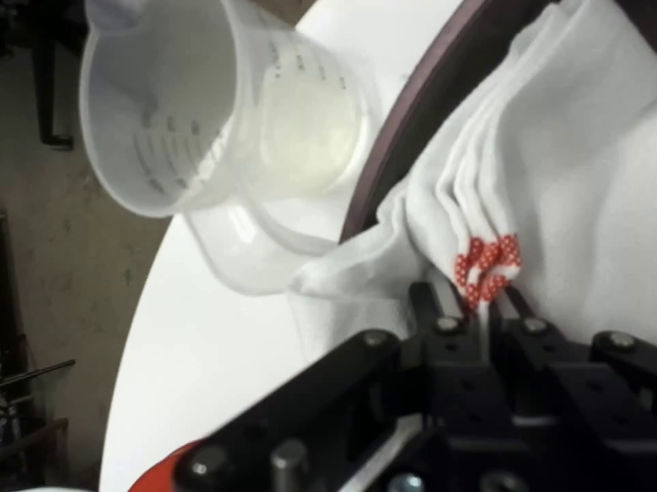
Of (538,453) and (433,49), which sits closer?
(538,453)

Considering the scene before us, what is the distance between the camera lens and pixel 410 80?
13.9cm

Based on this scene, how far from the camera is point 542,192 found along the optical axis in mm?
146

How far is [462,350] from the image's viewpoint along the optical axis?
115mm

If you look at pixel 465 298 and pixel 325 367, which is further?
pixel 465 298

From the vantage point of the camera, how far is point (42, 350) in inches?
81.46

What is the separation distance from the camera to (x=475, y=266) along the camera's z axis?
143 millimetres

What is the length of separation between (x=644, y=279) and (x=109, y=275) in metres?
1.816

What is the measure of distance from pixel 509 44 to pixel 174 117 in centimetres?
12.4

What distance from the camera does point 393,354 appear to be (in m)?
0.115

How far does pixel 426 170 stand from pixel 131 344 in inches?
10.43

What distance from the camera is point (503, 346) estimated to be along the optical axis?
0.132 m

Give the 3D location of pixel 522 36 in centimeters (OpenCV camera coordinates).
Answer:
(5.5, -5.9, 13.9)

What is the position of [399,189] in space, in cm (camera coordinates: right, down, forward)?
(2.3, -1.8, 15.9)

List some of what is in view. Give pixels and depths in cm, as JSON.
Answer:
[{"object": "white cloth towel", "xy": [613, 178], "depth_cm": 14.2}]

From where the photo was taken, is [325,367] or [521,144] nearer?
[325,367]

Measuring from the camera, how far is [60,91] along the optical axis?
182.4 centimetres

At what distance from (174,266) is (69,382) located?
1.936m
